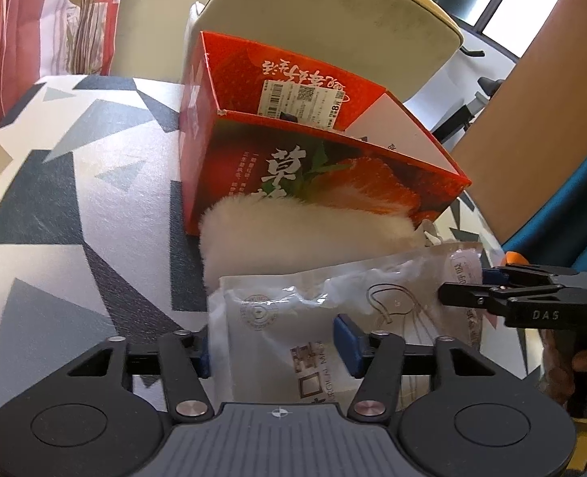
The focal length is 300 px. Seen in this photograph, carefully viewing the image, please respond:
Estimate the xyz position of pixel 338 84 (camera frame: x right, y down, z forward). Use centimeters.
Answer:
(7.1, -23.6, 41.6)

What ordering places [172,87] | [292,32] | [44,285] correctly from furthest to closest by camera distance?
[172,87]
[292,32]
[44,285]

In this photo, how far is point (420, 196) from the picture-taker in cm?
31.5

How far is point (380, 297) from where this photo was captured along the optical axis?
0.587ft

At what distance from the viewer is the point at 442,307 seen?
0.679 ft

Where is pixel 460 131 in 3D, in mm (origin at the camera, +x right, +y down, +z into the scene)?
(709, -456, 1078)

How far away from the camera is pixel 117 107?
1.139 feet

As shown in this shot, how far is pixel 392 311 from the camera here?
0.181m

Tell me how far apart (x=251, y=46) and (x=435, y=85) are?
1.273m

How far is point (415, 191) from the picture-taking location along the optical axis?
304 millimetres

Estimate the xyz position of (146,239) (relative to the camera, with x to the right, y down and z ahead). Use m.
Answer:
(-0.130, 0.000, 0.246)

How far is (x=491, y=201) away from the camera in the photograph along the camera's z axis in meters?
0.671

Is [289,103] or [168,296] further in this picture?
[289,103]

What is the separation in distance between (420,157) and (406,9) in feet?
0.808

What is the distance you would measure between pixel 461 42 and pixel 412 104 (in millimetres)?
887

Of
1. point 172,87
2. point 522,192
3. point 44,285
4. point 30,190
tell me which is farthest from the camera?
point 522,192

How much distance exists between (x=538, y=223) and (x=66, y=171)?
0.867 meters

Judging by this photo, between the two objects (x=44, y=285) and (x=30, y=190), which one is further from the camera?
(x=30, y=190)

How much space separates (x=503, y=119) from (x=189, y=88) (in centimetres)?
76.2

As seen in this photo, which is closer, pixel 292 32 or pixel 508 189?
pixel 292 32

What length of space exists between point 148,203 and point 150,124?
0.495 feet

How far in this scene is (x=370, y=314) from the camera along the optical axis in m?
0.171

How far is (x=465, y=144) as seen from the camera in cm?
73.5
